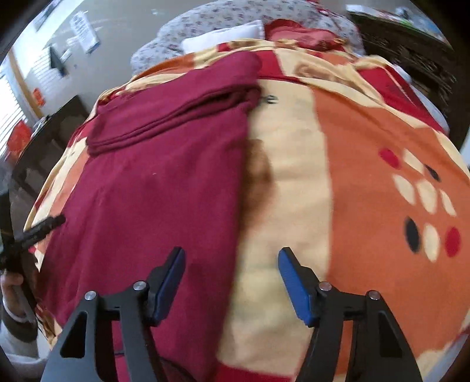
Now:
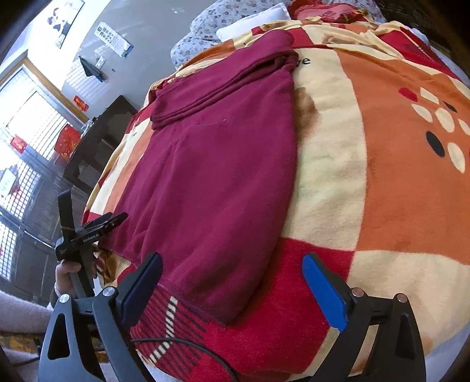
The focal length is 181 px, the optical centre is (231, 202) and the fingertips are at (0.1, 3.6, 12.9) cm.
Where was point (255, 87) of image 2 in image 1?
[201, 128]
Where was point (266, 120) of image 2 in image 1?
[203, 190]
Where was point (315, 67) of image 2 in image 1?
[282, 110]
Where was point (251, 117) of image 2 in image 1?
[185, 179]
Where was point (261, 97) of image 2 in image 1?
[204, 147]
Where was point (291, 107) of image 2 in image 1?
[239, 172]
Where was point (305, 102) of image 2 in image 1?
[259, 164]
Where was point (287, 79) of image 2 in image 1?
[240, 126]
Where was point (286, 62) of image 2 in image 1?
[245, 98]
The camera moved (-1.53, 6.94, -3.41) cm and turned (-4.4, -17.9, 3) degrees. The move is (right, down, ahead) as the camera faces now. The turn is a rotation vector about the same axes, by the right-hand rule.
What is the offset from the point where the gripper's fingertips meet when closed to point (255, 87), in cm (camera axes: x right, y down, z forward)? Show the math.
In image 1: (201, 128)
Lens distortion: too large to triangulate
Estimated depth ≈ 22.4 cm
Right of the camera ≈ 3.5 cm
Down from the camera ≈ -17.0 cm
Offset = (right, down, depth) - fingertips = (3.5, -17.0, 22.4) - (0.1, 3.6, 12.9) = (3.4, -20.6, 9.5) cm
Between the fingers? no
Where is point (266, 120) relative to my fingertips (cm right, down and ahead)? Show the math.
In image 1: (203, 190)
Lens distortion: too large to triangulate
Estimated depth ≈ 18.1 cm
Right of the camera ≈ 3.8 cm
Down from the camera ≈ -9.0 cm
Offset = (right, down, depth) - fingertips = (3.8, -9.0, 18.1) - (0.1, 3.6, 12.9) = (3.7, -12.6, 5.2) cm
Between the fingers? no
